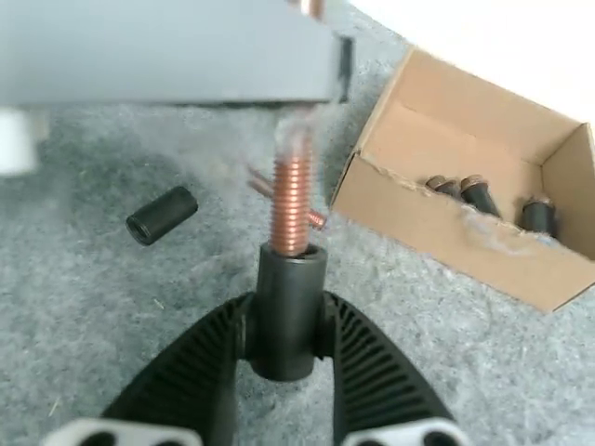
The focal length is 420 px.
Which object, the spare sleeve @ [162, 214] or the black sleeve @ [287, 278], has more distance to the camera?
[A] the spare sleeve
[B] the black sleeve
A
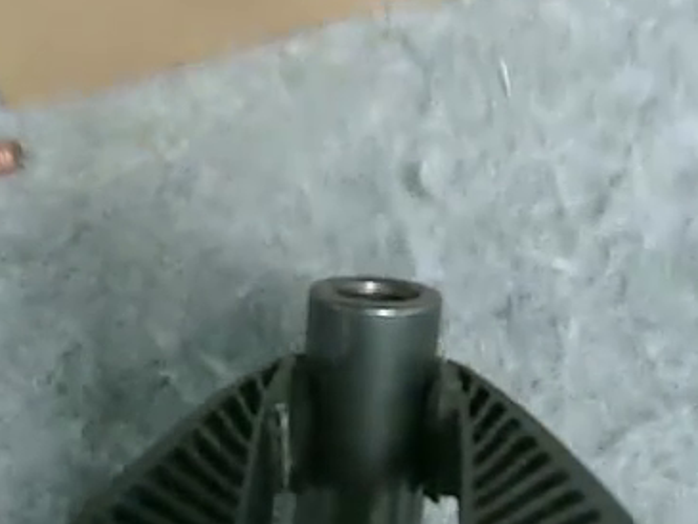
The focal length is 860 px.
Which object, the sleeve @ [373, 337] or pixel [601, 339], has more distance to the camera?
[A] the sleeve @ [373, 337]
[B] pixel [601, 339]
B
